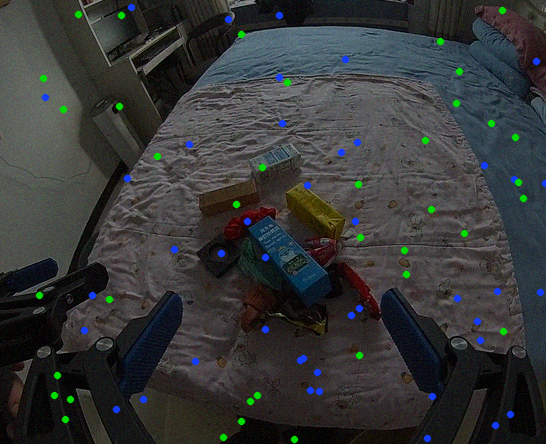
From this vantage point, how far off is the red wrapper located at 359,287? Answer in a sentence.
Seen from the camera, the red wrapper located at 359,287 lies at a depth of 36.3 centimeters.
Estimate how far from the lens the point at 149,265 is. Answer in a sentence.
In camera coordinates, the point at 149,265 has a depth of 48.8 centimeters.
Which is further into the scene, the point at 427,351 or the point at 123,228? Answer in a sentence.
Of the point at 427,351 and the point at 123,228, the one with the larger depth is the point at 123,228.
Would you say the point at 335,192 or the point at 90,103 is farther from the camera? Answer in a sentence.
Of the point at 335,192 and the point at 90,103, the more remote from the camera is the point at 90,103.
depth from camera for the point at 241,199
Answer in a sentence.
Judging by eye, the point at 241,199 is 50.9 centimeters from the camera.
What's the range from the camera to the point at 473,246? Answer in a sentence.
From the lens, the point at 473,246 is about 37.3 centimeters away.
